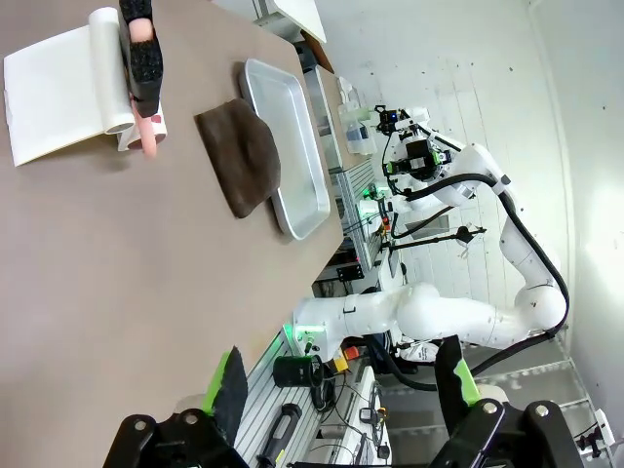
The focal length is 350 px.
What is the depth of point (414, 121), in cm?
78.0
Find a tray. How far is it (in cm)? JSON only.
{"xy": [271, 90], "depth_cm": 71.8}
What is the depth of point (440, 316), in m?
0.780
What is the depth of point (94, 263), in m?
0.281
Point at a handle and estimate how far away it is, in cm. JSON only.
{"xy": [278, 441], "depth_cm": 72.1}
